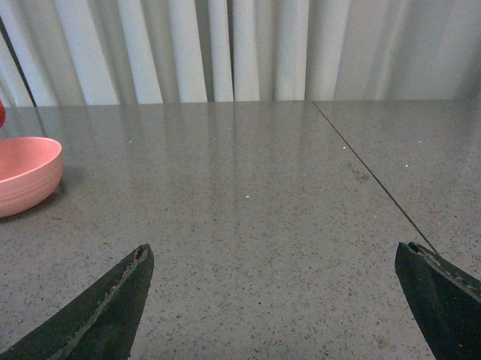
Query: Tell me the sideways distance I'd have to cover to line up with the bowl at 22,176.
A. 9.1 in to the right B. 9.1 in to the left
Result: B
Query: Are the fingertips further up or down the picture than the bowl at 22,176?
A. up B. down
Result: B
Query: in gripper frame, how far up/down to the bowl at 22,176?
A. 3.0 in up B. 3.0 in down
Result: B
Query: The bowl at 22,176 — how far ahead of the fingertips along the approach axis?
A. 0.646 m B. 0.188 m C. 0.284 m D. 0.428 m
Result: B
